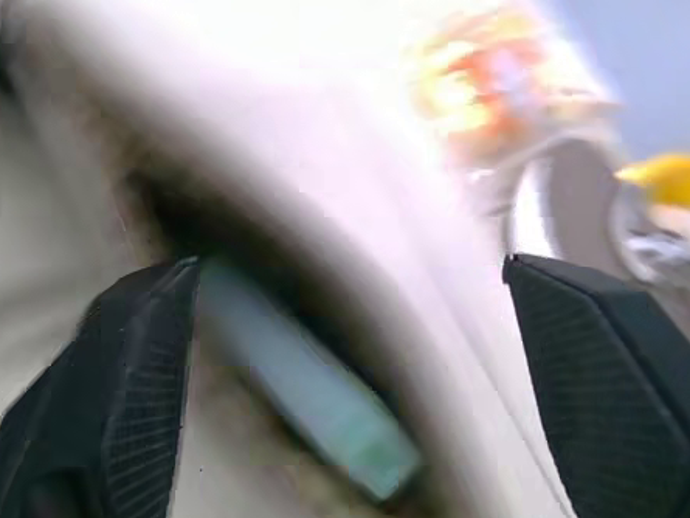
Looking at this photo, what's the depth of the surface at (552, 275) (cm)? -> 8.9 centimetres.
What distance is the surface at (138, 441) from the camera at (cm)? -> 6.7 centimetres.
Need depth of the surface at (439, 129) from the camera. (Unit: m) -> 0.408 metres.
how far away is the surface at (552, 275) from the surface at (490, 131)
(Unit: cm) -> 33.3 centimetres.
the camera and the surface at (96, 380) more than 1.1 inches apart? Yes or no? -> Yes.
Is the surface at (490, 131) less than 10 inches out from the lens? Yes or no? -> No.
